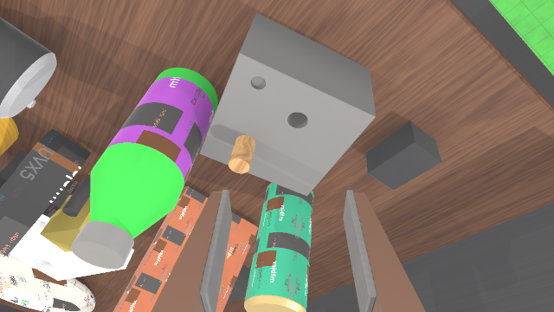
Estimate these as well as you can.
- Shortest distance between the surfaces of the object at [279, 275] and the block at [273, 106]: 4.6 cm
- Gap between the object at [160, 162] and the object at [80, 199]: 16.4 cm
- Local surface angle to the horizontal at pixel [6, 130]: 89°
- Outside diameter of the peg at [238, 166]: 1.5 cm
